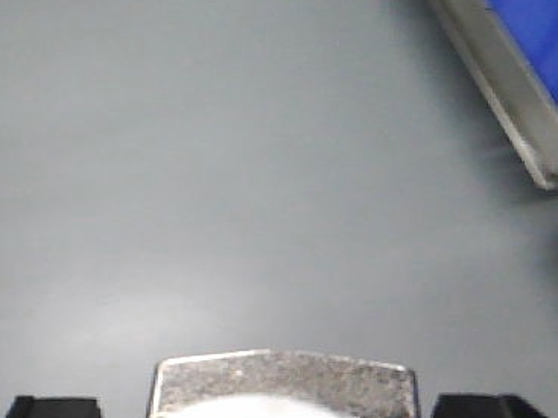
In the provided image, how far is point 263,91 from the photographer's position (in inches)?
62.88

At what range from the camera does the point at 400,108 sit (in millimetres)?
1579

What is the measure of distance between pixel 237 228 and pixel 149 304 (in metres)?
0.220

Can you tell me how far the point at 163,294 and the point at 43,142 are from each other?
43.3 cm

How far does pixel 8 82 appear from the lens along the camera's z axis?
5.241ft

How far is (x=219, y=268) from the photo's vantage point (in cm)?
135.3

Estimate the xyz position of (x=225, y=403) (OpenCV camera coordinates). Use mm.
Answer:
(-8, 29, 113)

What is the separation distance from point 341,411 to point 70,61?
5.204 ft

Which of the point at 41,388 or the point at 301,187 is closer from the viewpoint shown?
the point at 41,388

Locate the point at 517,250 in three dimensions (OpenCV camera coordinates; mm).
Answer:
(439, 76, 1399)

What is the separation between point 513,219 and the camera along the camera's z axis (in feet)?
4.715

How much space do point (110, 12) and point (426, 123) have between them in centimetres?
75.0

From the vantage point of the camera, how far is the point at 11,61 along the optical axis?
1.632m

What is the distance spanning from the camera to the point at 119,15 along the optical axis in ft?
5.630

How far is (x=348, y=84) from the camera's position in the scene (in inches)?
63.53

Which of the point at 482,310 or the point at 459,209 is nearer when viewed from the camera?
the point at 482,310

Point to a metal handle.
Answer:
[285,389]

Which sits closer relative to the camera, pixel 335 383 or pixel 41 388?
pixel 335 383
